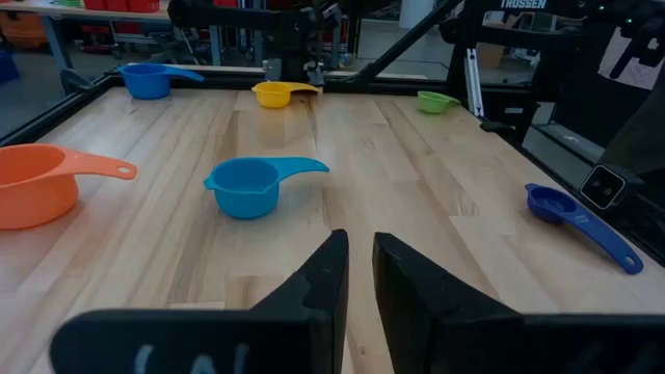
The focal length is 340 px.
- The orange cup right of the gripper?
- no
- Sideways, where's the handle at pixel x=289, y=165 compared to the fingertips? Measure in millimetres. Reply in plain English.
- The left/right gap between the gripper fingers and the handle at pixel x=289, y=165 measures 62 mm to the left.
- How much approach distance remains between the fingertips and the orange cup? Measure in millimetres. Reply in plain English.
- In the pointing direction, the distance still to close between the jaws and the orange cup is 182 mm.
- By how much should the gripper move forward to bring its tips level with the handle at pixel x=289, y=165? Measure in millimetres. Reply in plain English.
- The remaining forward travel before the fingers are even with the handle at pixel x=289, y=165 is 269 mm.
